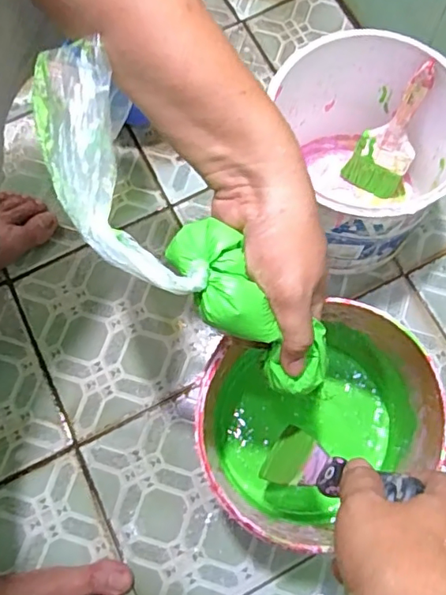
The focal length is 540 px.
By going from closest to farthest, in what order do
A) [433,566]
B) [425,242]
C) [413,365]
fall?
[433,566], [413,365], [425,242]

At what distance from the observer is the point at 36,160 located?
696mm

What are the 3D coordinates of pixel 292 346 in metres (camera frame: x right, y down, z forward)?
(0.043, 0.030, 0.332)

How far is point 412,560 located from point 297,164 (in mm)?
206

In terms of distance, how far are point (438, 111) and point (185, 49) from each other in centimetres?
33.4

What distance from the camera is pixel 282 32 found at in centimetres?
71.7

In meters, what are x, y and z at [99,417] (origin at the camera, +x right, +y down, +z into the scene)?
(-0.131, 0.128, 0.589)

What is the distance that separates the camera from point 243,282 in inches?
12.37

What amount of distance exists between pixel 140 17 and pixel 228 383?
38.7 cm

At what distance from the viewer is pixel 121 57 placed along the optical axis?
0.956ft

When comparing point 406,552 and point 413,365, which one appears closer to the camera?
point 406,552

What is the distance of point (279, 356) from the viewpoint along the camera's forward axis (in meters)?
0.346

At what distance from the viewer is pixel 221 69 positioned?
28.6cm

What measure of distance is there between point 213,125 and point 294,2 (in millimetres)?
540

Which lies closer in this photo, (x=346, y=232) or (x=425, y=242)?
(x=346, y=232)

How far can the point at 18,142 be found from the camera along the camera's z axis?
2.282ft

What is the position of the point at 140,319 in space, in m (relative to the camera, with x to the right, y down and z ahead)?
(-0.093, 0.025, 0.618)

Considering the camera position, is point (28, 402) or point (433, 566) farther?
point (28, 402)

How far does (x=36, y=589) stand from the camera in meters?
0.516

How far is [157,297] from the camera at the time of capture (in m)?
0.633

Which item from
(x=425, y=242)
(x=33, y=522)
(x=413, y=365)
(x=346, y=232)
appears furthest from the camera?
(x=425, y=242)

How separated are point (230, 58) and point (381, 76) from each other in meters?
0.315

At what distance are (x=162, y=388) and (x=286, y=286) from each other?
31.9 cm
